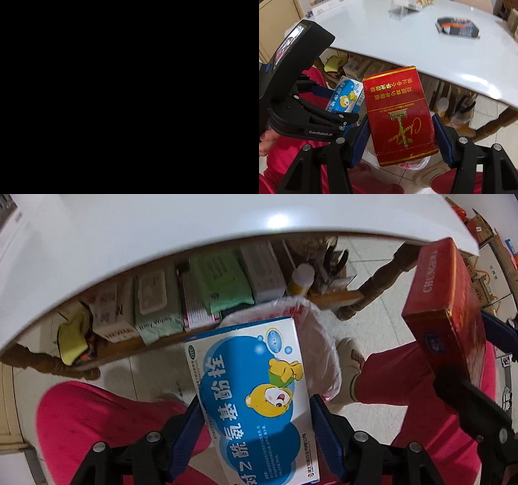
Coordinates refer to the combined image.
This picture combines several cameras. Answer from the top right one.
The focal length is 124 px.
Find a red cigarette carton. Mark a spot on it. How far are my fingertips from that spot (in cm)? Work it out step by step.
Where the fingertips would meet: at (404, 119), depth ≈ 12.9 cm
Red cigarette carton: at (400, 116), depth ≈ 10.3 cm
Ahead = object depth − fingertip depth = 10.3 − 12.9 = -2.6 cm
Right of the fingertips ≈ -0.3 cm
Down from the fingertips ≈ -1.1 cm
Distance = √(ahead² + right² + down²) = √((-2.6)² + (-0.3)² + (-1.1)²) = 2.8 cm
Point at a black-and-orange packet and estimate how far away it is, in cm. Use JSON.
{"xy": [458, 27], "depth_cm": 22.2}
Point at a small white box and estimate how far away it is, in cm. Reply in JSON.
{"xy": [403, 7], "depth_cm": 27.2}
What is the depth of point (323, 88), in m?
0.180
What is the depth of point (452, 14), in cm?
32.4
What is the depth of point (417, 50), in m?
0.216
